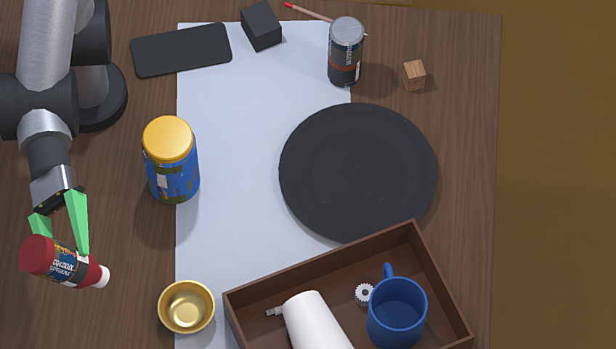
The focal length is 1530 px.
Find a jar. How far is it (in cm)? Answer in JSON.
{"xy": [171, 159], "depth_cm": 217.8}
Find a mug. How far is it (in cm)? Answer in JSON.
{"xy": [396, 312], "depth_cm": 222.4}
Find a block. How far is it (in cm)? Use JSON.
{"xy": [261, 26], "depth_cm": 239.5}
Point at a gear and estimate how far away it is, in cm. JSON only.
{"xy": [362, 291], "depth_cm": 222.6}
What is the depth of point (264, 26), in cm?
239.5
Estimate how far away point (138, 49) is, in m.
2.419
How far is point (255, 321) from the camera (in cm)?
221.9
